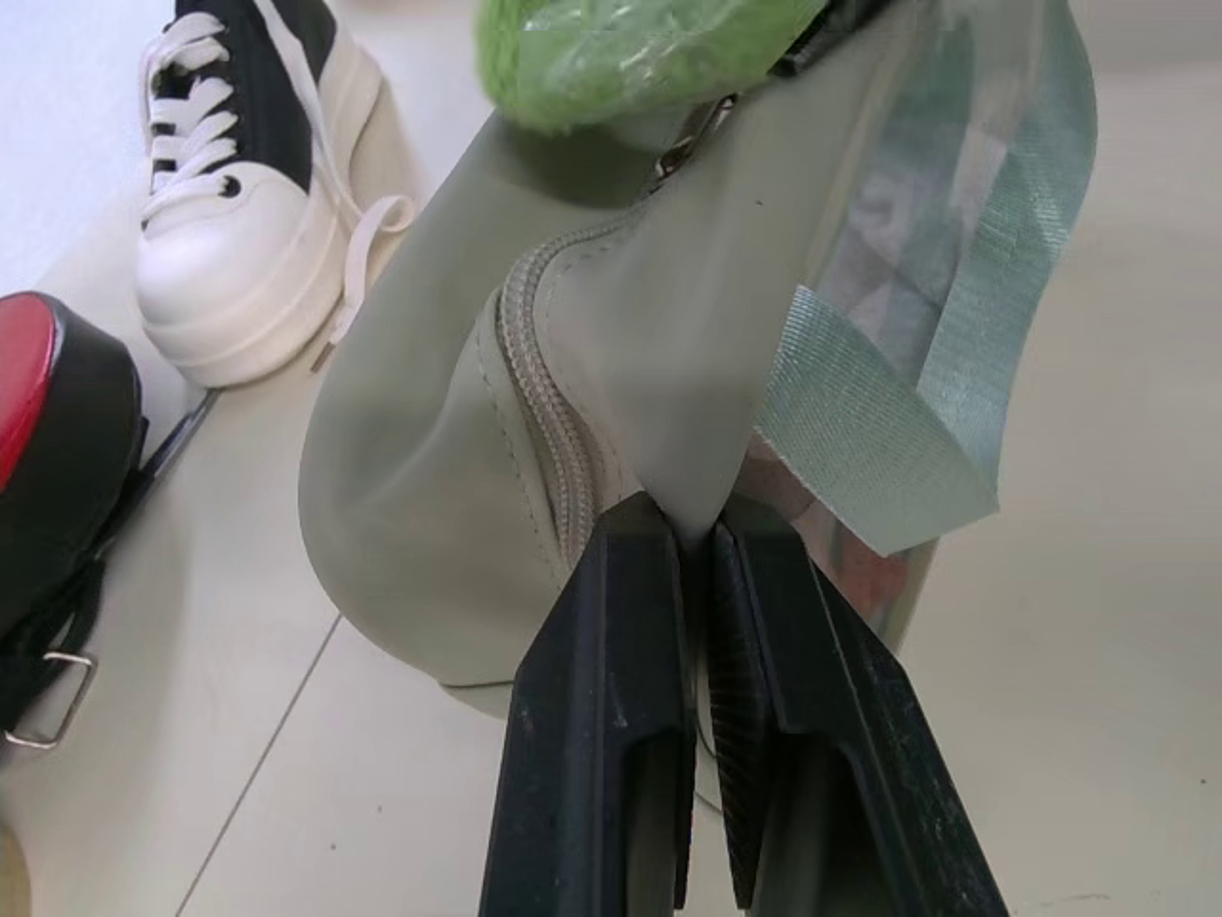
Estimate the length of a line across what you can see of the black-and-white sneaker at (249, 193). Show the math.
Physical span ≈ 12.5 cm
Endpoints: (147, 193), (413, 193)
Span in pixels = 413 - 147 = 266 px
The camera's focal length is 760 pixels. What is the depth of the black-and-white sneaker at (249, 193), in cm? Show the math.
Depth = focal length · physical span / span in pixels = 760 · 12.5 / 266 = 35.7 cm
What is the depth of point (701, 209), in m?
0.096
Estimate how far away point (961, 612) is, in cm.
20.1
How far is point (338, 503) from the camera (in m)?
0.118
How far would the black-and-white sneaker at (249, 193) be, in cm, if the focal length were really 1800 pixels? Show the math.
Depth = focal length · physical span / span in pixels = 1800 · 12.5 / 266 = 84.6 cm
